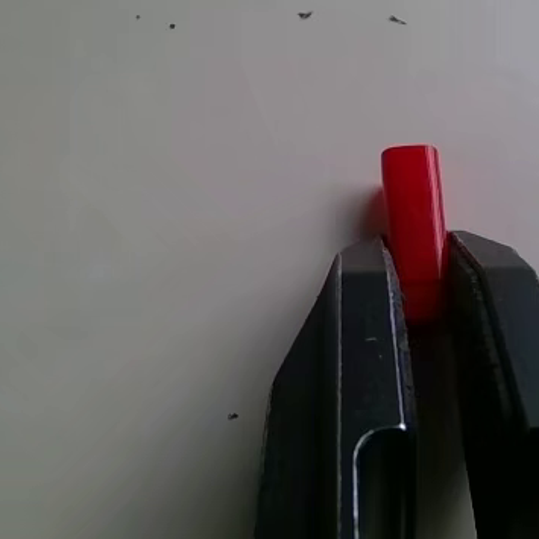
How big is the red cap at (412, 167) along its longest side?
A. 0.029 metres
B. 0.053 metres
Answer: A.
